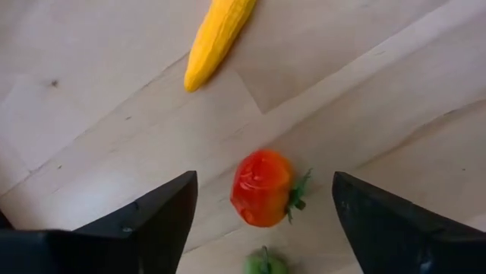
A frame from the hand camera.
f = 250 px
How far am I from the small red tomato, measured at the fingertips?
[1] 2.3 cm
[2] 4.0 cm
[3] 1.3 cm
3
